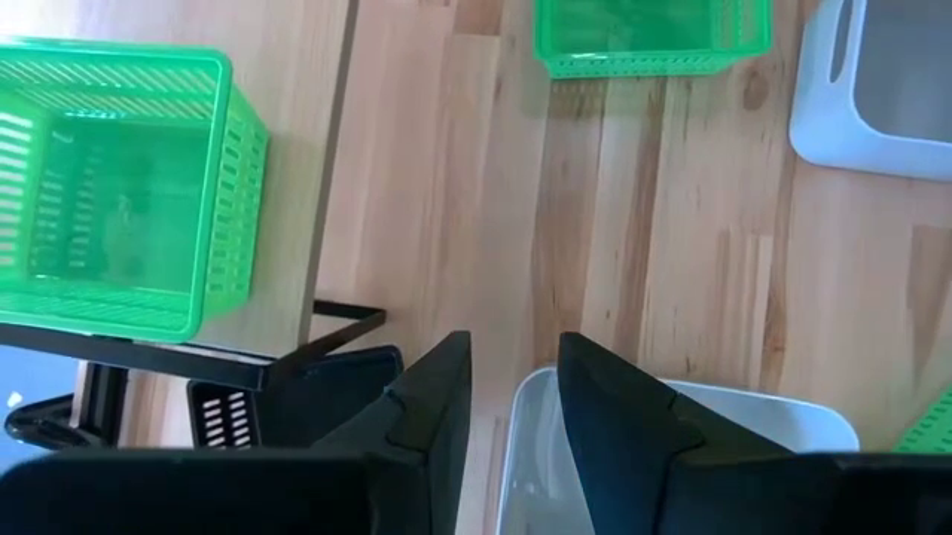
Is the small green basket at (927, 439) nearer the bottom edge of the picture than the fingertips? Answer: yes
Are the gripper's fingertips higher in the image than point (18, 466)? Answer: yes
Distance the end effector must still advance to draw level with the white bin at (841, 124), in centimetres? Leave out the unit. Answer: 21.0
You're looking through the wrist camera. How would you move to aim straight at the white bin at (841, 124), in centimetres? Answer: right by 21.1 / up by 4.1
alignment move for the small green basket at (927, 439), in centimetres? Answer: right by 29.1 / down by 16.1
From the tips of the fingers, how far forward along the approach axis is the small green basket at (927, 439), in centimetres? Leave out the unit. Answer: 16.9
